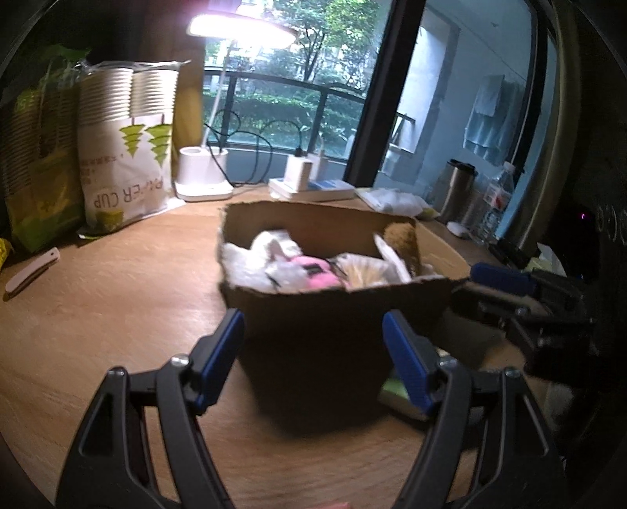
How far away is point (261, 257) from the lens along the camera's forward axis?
0.206 metres

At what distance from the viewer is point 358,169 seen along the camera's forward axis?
0.627m

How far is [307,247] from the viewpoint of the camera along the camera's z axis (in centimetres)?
29.0

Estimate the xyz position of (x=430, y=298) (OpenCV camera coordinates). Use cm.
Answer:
(12.1, 4.6, 21.8)

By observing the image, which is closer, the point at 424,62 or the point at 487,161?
the point at 487,161

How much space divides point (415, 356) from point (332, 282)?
0.469 feet

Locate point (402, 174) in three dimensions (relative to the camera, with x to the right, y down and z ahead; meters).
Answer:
(0.914, -0.784, 2.211)

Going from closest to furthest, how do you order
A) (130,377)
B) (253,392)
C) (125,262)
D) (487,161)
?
(130,377) < (253,392) < (125,262) < (487,161)

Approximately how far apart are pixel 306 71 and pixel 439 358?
0.672 meters

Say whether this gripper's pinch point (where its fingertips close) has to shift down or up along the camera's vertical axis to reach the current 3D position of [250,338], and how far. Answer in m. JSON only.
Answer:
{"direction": "down", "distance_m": 0.034}

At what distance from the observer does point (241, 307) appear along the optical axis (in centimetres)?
14.7

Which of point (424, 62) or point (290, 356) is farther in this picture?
point (424, 62)

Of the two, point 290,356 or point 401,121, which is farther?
point 401,121

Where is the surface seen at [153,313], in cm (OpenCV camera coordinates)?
(-13.9, 5.3, 17.3)

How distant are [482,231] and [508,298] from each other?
0.521 metres

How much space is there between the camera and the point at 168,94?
0.224m

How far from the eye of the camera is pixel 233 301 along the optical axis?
0.470ft

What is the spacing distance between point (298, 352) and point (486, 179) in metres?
0.629

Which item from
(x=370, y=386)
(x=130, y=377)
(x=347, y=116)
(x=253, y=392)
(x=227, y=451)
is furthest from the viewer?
(x=347, y=116)

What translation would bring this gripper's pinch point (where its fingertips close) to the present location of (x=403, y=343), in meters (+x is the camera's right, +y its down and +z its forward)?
(0.038, 0.003, -0.041)

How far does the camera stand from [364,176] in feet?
2.102

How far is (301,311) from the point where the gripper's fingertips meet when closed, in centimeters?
3.4

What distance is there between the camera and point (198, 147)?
379 millimetres

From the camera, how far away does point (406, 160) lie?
2.139 metres

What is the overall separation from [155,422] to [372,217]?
312 mm

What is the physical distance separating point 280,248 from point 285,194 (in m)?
0.224

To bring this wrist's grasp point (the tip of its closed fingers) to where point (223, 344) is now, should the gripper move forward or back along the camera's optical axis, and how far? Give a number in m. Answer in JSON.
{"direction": "back", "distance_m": 0.043}
